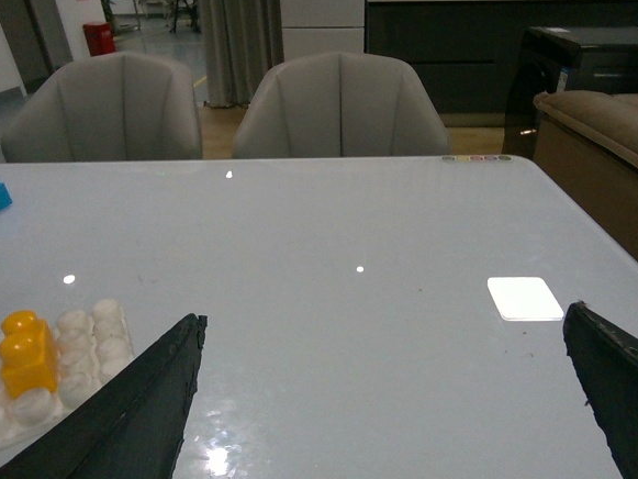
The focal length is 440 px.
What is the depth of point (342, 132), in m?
0.95
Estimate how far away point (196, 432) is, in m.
0.36
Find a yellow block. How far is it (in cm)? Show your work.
Location: (25, 351)
Edges: (21, 311), (31, 389)
Span in the image = sqrt((31 - 21)**2 + (389 - 311)**2) = 79 px
True span ~ 7.0 cm
Depth = focal length * true span / span in the image = 440 * 7.0 / 79 = 39.0 cm
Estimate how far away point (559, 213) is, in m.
0.69
